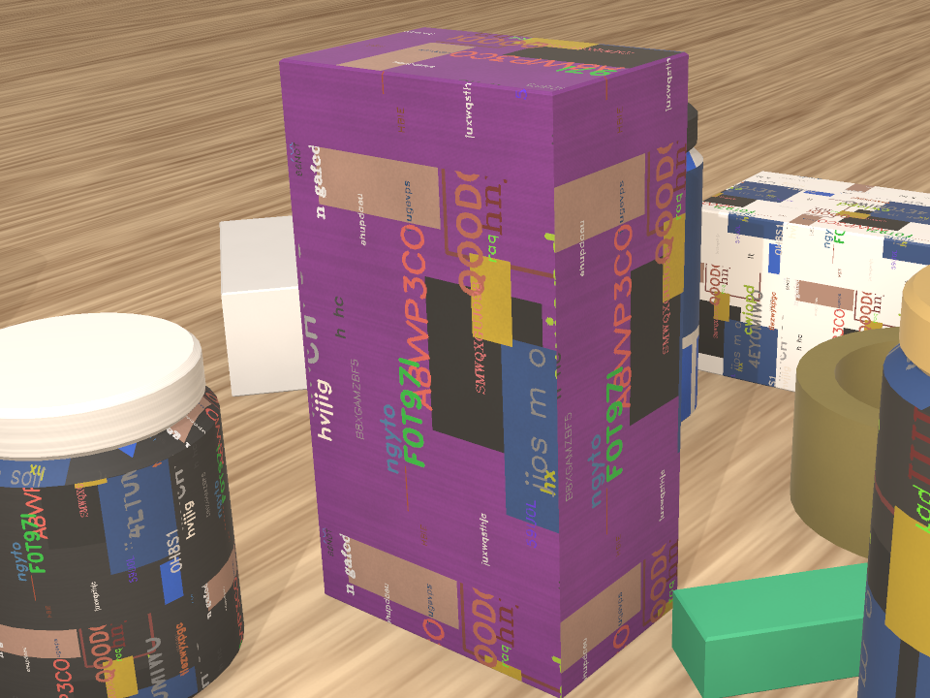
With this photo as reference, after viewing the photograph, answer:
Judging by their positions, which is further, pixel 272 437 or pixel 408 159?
pixel 272 437

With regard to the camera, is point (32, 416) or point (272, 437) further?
point (272, 437)

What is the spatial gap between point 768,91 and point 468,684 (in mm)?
859

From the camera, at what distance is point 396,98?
1.221 ft

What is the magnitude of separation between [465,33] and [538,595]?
0.17 meters

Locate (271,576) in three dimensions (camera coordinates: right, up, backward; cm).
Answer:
(-6.5, -7.7, -47.4)

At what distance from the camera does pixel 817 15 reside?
1.53m

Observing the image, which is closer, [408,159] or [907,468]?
[907,468]

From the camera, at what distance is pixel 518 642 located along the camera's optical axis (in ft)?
1.34

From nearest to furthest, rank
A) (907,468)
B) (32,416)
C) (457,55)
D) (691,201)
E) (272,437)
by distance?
(907,468), (32,416), (457,55), (691,201), (272,437)

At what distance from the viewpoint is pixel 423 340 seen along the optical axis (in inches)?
15.51

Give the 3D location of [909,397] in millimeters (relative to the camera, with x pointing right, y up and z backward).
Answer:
(95, -10, -300)

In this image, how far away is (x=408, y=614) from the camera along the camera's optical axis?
0.44 metres

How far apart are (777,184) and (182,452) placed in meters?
0.34

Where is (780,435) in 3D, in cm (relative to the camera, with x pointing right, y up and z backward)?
(12.6, -3.5, -56.1)

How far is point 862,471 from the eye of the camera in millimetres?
462

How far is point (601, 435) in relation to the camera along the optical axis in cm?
39.0

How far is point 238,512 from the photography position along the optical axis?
1.699ft

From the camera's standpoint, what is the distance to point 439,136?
14.43 inches

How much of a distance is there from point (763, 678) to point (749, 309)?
229 millimetres

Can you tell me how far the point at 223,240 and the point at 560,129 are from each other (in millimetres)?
354

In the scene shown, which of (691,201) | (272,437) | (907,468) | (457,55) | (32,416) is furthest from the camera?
(272,437)

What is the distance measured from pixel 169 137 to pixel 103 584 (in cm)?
76.9
